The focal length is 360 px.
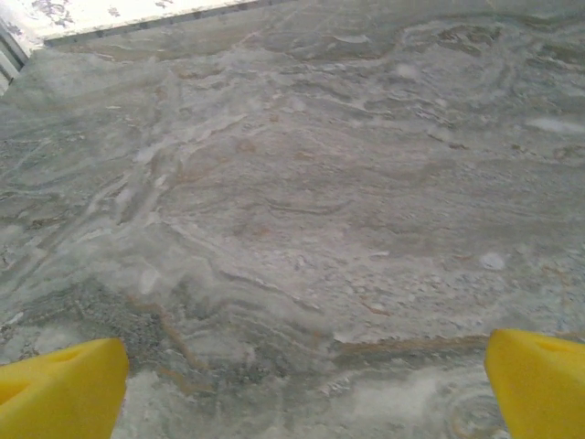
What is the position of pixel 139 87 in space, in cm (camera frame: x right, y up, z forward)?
(-14.0, 11.8, 31.7)

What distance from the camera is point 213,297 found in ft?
0.599

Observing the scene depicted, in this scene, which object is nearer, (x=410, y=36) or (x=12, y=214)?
(x=12, y=214)

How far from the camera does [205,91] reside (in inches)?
11.76

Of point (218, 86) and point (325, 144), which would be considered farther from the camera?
point (218, 86)

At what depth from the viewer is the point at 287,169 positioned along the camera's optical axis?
230 millimetres

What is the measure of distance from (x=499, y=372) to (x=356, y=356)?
7.5 centimetres

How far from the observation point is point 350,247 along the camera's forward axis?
0.623ft

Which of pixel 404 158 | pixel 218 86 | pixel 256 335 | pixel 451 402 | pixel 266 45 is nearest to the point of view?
pixel 451 402

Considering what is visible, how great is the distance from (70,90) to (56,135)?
6.9 centimetres

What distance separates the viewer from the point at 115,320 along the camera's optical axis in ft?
0.597

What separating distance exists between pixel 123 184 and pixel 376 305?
18.4 cm

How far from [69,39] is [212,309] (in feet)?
1.299

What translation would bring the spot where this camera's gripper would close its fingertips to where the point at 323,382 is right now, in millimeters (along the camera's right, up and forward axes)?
(10, -34, 59)

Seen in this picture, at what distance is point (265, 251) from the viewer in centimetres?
19.5

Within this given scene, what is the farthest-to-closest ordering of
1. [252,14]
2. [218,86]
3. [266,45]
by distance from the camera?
[252,14]
[266,45]
[218,86]

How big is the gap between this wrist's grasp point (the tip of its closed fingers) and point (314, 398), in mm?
68

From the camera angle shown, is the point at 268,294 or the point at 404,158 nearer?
the point at 268,294

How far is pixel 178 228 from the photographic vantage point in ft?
0.700

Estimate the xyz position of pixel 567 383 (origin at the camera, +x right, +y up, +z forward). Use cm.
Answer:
(5.1, -3.1, 6.7)

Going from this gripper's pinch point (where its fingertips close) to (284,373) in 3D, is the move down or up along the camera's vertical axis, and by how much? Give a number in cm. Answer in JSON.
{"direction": "down", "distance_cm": 3.2}

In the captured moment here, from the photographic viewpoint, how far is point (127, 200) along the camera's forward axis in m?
0.233

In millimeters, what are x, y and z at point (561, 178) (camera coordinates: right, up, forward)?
(148, 23, 198)

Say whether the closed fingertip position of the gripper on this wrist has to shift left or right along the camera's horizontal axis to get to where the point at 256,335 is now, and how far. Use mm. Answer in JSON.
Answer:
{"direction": "left", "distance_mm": 20}

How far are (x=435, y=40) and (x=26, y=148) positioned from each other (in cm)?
34.6

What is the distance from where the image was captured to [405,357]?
0.503 feet

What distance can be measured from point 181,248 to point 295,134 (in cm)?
11.0
